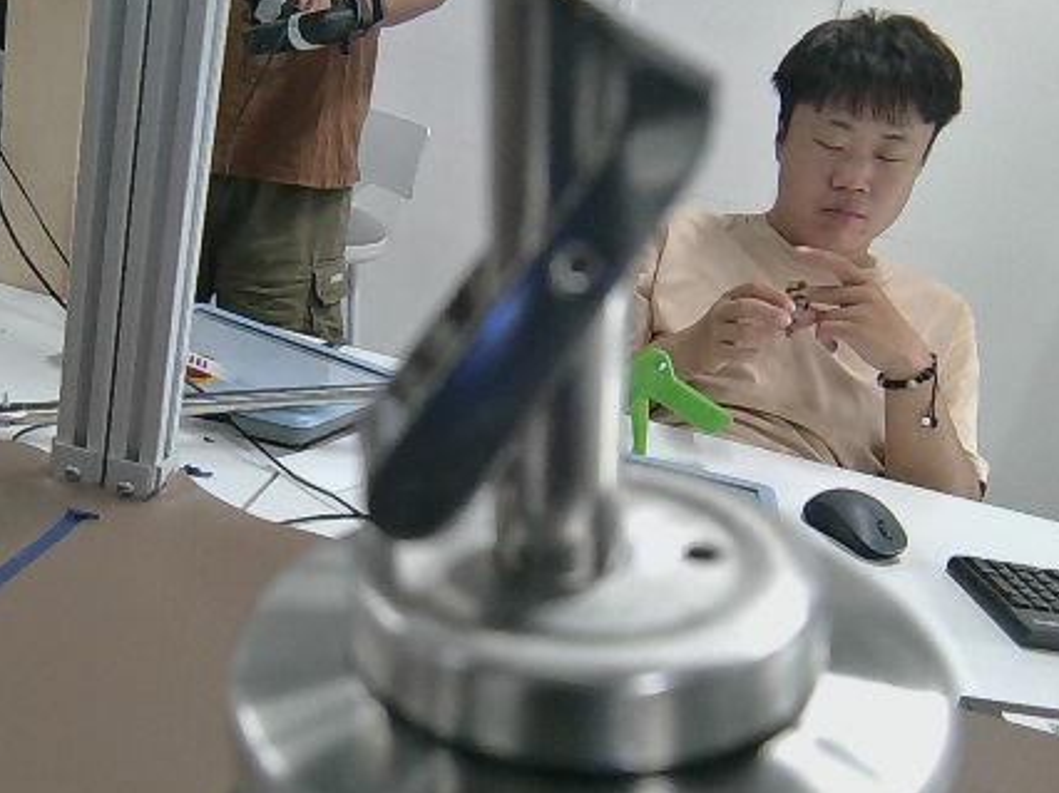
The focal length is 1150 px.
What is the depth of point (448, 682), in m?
0.15
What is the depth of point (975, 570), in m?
1.04
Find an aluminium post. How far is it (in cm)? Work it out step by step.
Location: (150, 162)
Edge pixels: (81, 172), (207, 185)
Apparent span = √((207 - 81)² + (185 - 172)²) = 127 px
True span ≈ 6.4 cm
Distance = focal length · true span / apparent span = 1150 · 6.4 / 127 = 58.0 cm
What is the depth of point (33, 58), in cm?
124.6
